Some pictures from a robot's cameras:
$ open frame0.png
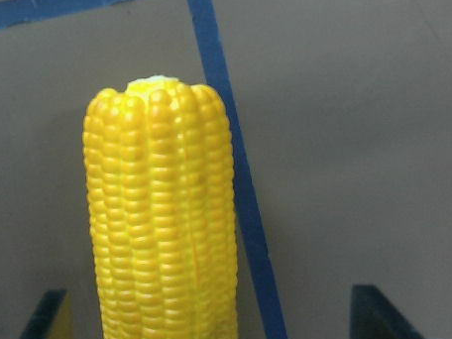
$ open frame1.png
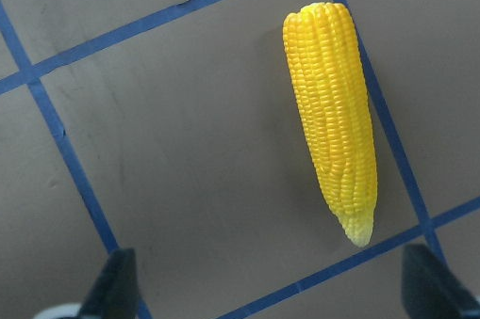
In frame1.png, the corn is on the right.
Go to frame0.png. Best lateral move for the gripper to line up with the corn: left.
